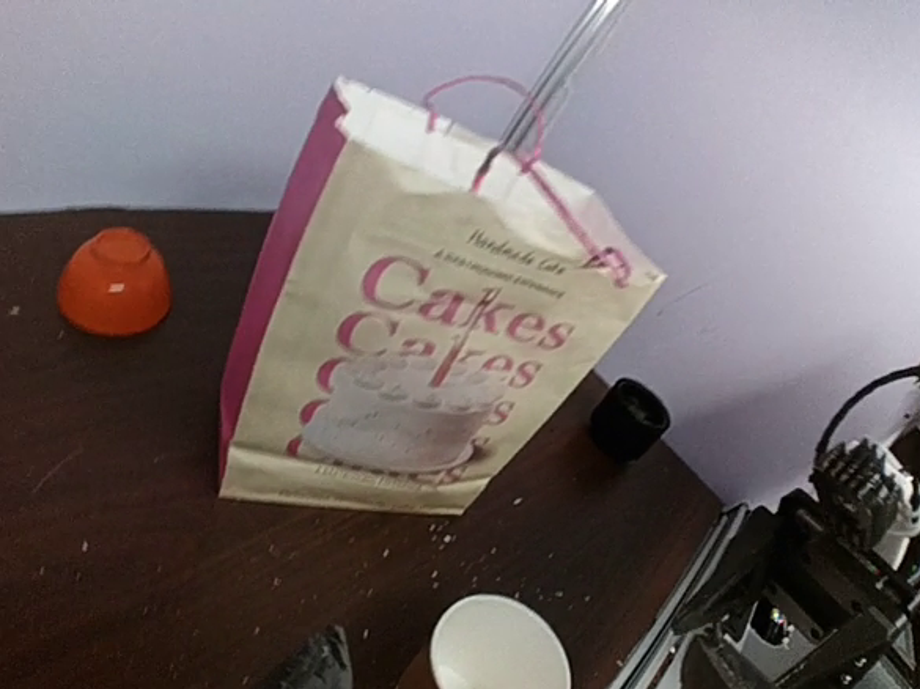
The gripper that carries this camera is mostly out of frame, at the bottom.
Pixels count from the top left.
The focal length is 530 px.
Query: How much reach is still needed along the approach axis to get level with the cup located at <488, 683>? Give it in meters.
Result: About 0.144 meters.
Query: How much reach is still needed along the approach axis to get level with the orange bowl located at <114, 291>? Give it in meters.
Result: About 0.287 meters.
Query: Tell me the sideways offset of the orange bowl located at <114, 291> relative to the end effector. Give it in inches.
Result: Just about 13.4 inches to the left.
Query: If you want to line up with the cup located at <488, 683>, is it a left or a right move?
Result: Going by the photo, left.
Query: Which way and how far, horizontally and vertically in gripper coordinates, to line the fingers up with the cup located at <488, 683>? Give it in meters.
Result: It's 0.019 meters to the left and 0.224 meters down.
